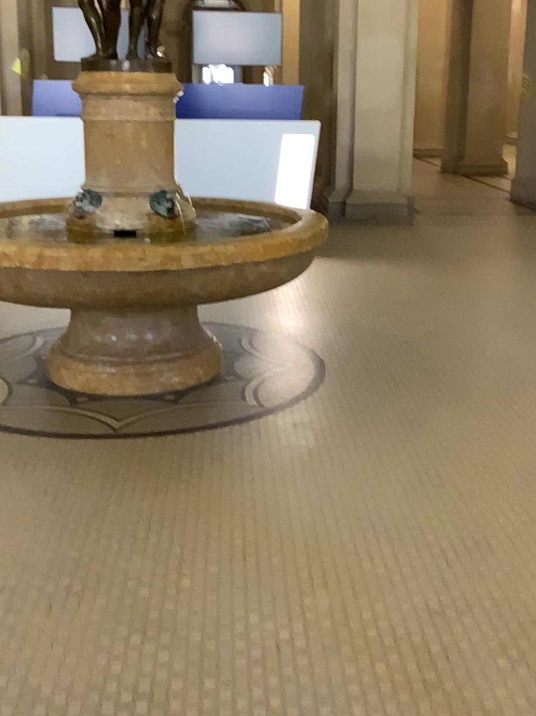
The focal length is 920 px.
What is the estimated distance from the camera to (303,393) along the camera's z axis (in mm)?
4444

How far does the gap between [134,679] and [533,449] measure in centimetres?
205

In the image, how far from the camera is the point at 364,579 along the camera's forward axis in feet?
9.27

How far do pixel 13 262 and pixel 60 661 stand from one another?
6.44 feet

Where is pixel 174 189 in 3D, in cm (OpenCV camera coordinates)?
(-47, -84, 459)

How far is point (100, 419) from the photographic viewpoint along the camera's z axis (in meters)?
4.10

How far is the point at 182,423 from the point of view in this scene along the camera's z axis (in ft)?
13.3

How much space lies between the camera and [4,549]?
3001 mm

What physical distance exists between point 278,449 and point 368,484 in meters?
0.48

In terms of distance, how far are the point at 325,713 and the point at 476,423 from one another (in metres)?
2.07

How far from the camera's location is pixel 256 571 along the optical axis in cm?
287

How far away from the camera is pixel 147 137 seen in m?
4.35

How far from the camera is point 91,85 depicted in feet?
13.9

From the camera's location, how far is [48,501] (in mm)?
3339

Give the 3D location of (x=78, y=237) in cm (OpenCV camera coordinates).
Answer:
(-90, -58, 439)

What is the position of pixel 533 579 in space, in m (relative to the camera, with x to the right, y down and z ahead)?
(0.80, 0.66, 2.82)
